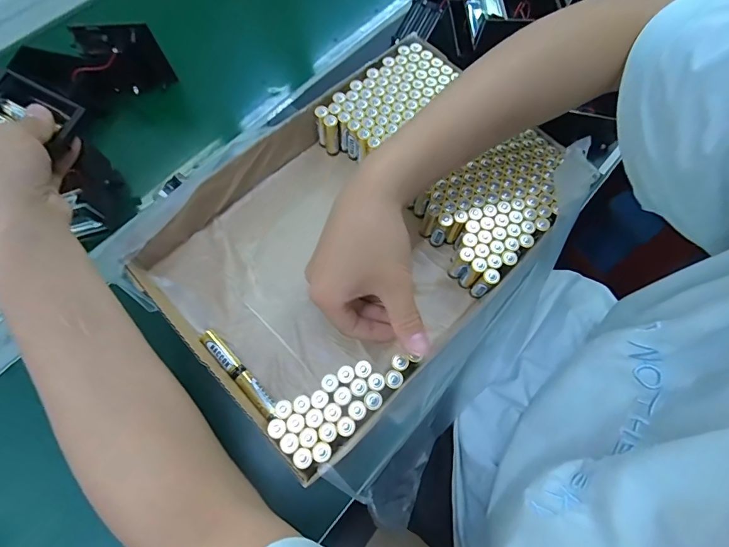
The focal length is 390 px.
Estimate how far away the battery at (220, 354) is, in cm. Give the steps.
Endpoints: (204, 332), (239, 374)
Real size ≈ 4.9 cm
Apparent size = √((239 - 204)² + (374 - 332)²) = 55 px
Distance from the camera = focal length · real size / apparent size = 390 · 4.9 / 55 = 34.7 cm
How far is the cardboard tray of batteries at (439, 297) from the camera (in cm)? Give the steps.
Endpoints: (244, 411), (542, 131)
Real size ≈ 39.2 cm
Apparent size = √((542 - 244)² + (411 - 131)²) = 409 px
Distance from the camera = focal length · real size / apparent size = 390 · 39.2 / 409 = 37.4 cm
